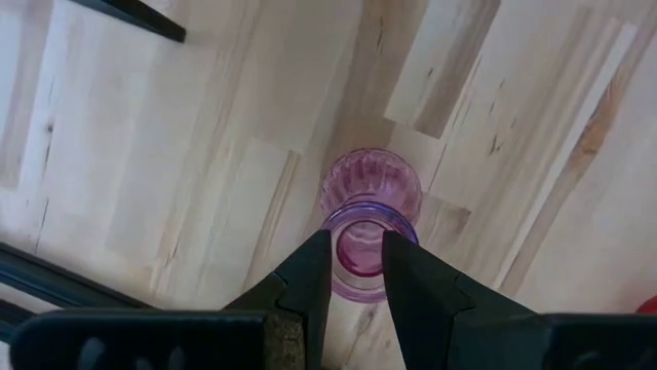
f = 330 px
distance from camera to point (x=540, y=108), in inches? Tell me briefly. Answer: In this image, the depth of point (x=540, y=108) is roughly 9.0 in.
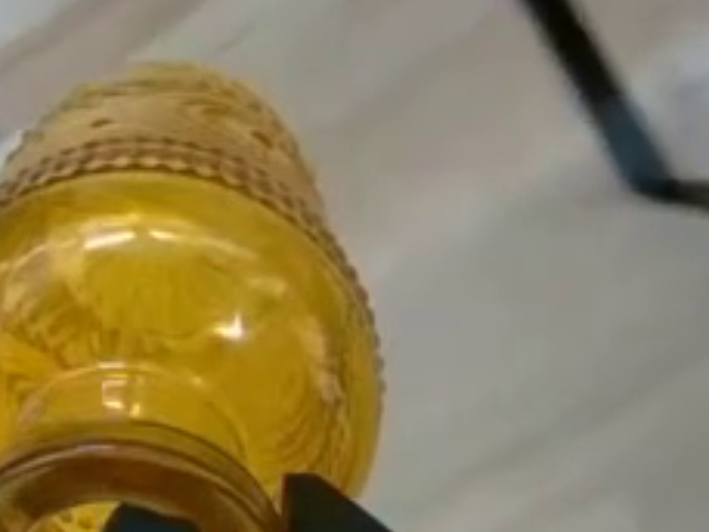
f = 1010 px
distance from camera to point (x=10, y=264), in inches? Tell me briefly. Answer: In this image, the depth of point (x=10, y=264) is roughly 4.5 in.
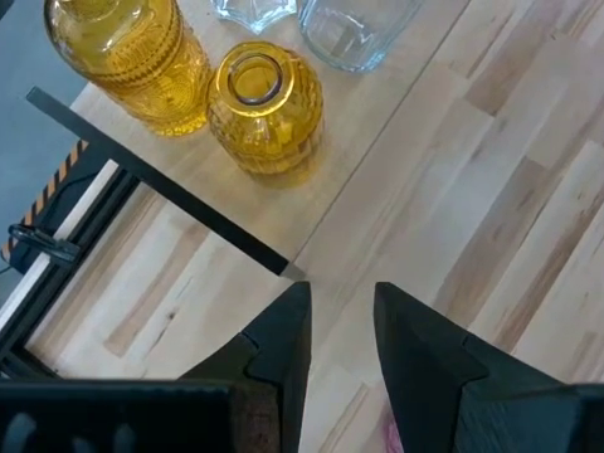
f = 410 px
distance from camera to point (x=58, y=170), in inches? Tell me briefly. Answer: In this image, the depth of point (x=58, y=170) is roughly 53.5 in.
